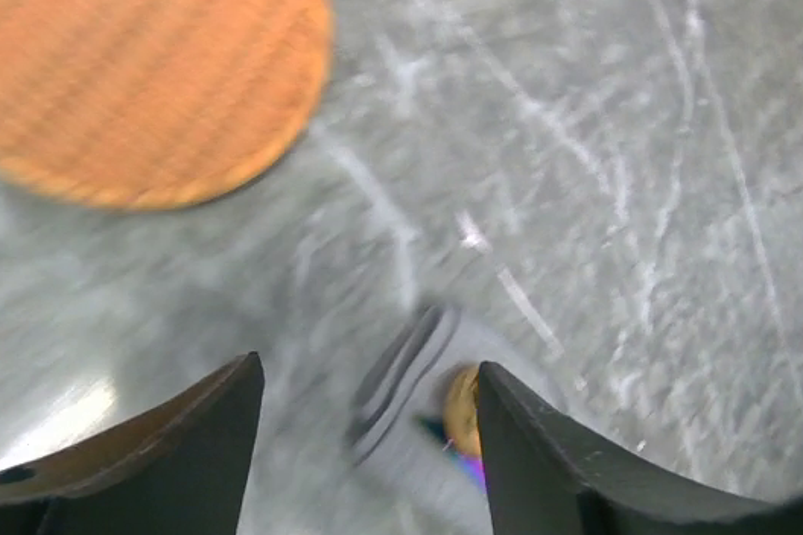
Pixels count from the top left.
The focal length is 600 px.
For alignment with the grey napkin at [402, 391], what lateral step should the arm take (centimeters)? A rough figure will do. 1 to the right
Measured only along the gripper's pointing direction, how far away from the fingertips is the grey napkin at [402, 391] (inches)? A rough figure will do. 3
